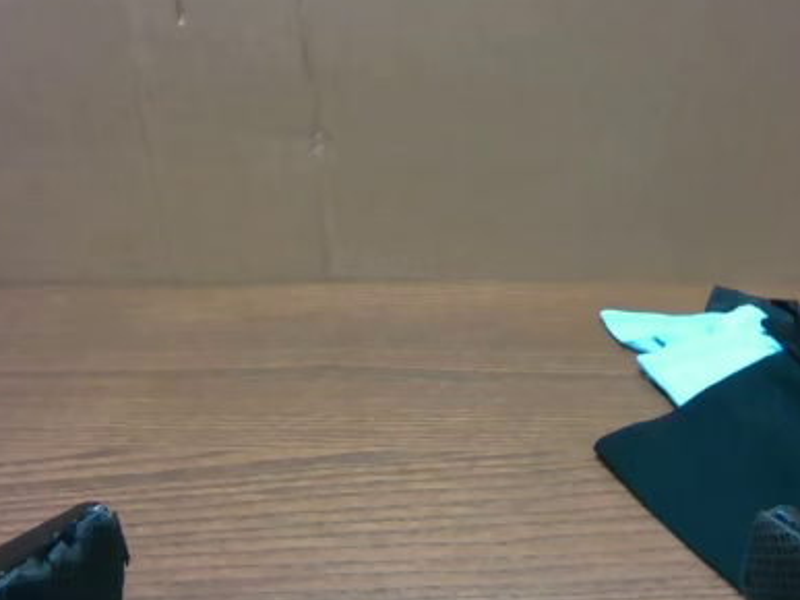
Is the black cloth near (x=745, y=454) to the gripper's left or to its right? The black cloth near (x=745, y=454)? right.
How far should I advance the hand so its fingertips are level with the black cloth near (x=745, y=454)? 234 millimeters.
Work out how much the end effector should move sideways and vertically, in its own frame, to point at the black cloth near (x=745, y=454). Go 173 millimeters right and 166 millimeters down.
